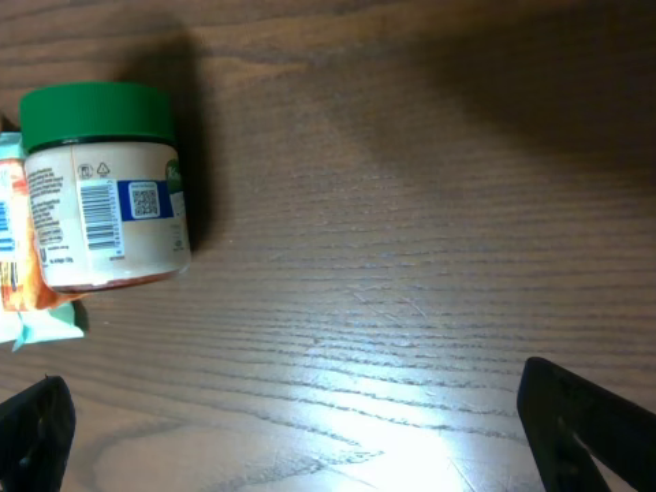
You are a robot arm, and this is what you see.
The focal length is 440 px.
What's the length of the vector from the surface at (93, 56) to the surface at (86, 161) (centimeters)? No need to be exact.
10

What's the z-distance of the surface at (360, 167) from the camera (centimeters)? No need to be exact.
20

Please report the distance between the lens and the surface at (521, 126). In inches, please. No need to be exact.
7

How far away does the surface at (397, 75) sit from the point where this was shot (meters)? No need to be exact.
0.19

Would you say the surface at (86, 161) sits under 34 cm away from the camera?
yes

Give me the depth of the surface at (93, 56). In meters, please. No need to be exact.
0.23

